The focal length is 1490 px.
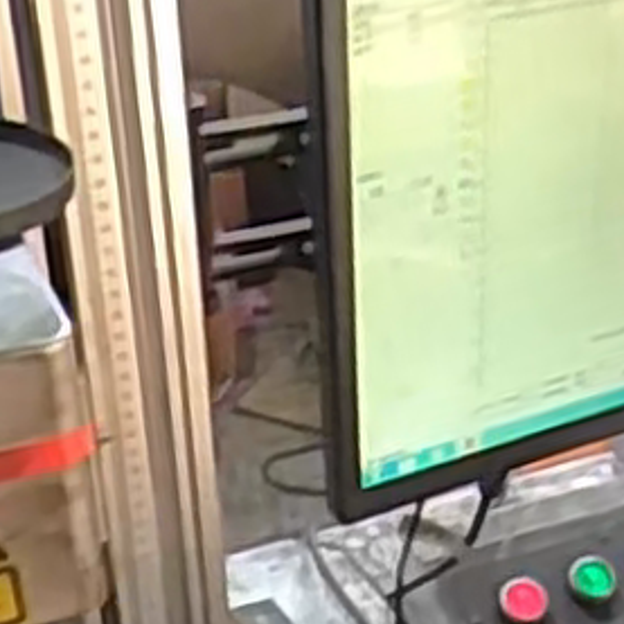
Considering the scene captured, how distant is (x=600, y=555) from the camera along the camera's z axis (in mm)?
925

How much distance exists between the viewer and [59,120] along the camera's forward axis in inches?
23.41

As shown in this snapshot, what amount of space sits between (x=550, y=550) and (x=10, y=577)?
1.810 feet

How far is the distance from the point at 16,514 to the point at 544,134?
0.34 meters

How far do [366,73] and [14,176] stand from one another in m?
0.18

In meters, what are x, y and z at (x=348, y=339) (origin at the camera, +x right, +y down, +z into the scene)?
(0.016, 0.012, 0.676)

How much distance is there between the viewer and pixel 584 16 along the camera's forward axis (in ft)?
2.16

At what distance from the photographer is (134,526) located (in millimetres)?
702

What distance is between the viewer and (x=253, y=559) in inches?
41.15

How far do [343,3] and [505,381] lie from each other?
218mm

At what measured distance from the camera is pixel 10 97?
0.59 metres

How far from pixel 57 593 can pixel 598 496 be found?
617 millimetres

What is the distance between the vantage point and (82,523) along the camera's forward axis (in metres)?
0.44

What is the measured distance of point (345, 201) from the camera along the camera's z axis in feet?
2.09

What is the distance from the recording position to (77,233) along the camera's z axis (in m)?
0.62

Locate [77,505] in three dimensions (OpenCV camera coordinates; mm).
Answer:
(-67, 56, 435)

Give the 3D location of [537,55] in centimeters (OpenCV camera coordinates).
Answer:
(9.8, -11.1, 65.6)

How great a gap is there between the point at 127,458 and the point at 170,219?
4.57 inches
